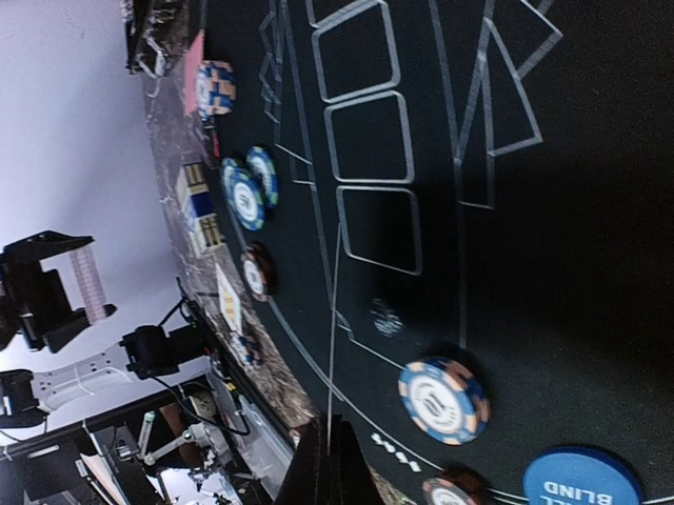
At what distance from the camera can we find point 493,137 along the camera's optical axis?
0.091 metres

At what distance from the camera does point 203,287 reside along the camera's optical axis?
0.518 meters

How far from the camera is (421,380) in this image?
0.441 feet

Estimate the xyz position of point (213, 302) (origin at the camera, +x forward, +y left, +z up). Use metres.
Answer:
(0.486, 0.160, -0.069)

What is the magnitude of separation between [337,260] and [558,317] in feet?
0.363

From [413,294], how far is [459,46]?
92 millimetres

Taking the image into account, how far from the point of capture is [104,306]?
25.8 cm

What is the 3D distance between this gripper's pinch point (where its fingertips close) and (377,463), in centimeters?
14.8

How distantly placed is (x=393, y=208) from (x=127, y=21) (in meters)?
0.562

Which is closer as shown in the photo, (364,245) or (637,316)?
(637,316)

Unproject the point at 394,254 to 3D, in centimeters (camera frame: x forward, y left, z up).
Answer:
(14.2, -2.7, 0.0)

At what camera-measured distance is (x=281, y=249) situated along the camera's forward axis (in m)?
0.230

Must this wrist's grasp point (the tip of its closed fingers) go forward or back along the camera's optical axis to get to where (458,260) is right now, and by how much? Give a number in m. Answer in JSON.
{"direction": "forward", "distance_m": 0.022}

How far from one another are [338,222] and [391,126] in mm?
58

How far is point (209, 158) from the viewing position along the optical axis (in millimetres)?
310

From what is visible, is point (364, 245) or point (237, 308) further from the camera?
point (237, 308)

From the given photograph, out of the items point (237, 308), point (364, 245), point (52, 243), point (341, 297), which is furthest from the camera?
point (237, 308)

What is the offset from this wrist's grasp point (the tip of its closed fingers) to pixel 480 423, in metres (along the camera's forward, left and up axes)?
(0.023, -0.057, -0.012)

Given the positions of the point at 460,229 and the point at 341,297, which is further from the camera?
the point at 341,297

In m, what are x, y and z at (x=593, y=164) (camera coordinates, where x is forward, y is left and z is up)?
(0.069, -0.064, 0.021)

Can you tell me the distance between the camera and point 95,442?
790 millimetres

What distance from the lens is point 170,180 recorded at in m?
0.528

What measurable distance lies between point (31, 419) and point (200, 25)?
61.6 centimetres

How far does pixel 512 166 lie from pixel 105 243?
76.9 centimetres

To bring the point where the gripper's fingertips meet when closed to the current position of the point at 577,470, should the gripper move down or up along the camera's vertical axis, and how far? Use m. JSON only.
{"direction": "down", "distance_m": 0.021}

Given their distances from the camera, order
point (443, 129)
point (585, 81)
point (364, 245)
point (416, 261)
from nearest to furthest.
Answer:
point (585, 81) → point (443, 129) → point (416, 261) → point (364, 245)

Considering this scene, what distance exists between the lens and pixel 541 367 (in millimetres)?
96
